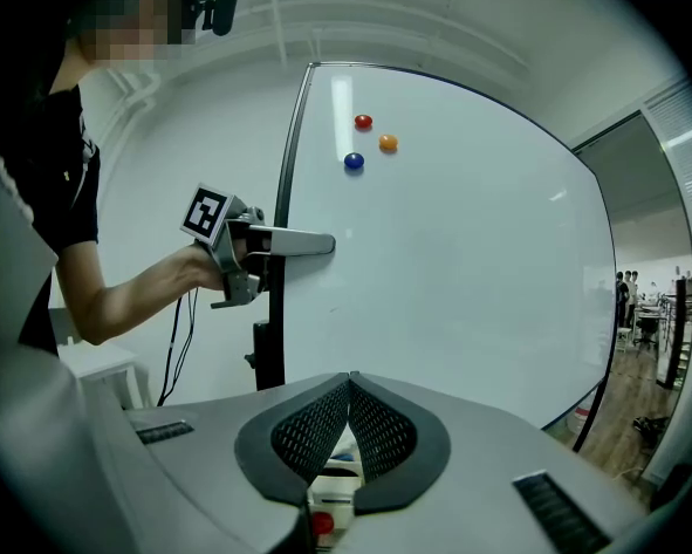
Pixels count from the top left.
The board at column 468, row 254 — depth? A rough figure will do. Spell it out.

Twenty-two centimetres

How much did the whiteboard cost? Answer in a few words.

Can't tell from the photo.

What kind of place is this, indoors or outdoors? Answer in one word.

Indoors

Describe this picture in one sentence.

A wide-angle view past a gripper shows a large whiteboard with red, orange and blue round magnets on it, while a person at the left reaches toward its edge with a device bearing a black-and-white marker on their hand.

